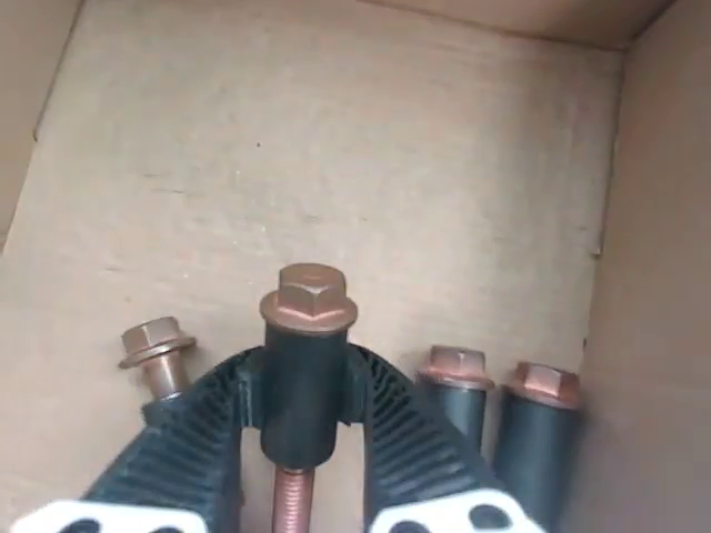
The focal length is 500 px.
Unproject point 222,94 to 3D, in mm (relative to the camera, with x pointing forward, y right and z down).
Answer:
(185, -46, -60)

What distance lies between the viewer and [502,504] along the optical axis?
7.7cm

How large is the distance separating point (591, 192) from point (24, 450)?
0.684ft

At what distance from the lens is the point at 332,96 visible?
18.1 centimetres

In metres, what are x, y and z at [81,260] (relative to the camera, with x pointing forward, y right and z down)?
(0.175, -0.092, 0.001)

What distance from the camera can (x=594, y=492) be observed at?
14.9cm

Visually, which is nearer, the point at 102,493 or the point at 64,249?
the point at 102,493

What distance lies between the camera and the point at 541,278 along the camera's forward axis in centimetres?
17.1

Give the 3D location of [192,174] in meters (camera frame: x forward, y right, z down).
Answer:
(0.180, -0.055, -0.030)

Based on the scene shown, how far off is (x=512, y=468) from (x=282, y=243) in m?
0.100

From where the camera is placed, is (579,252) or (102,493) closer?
(102,493)

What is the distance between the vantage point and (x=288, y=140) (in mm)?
179

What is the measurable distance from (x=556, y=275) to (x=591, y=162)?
43mm

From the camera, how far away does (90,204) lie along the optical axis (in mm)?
180

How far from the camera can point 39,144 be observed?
0.607ft

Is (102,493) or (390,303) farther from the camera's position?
(390,303)

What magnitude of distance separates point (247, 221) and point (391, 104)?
2.61 inches

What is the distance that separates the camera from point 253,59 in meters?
0.186

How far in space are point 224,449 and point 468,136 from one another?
135mm

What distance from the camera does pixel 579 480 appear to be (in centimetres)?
15.7

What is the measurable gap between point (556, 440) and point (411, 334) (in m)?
0.053
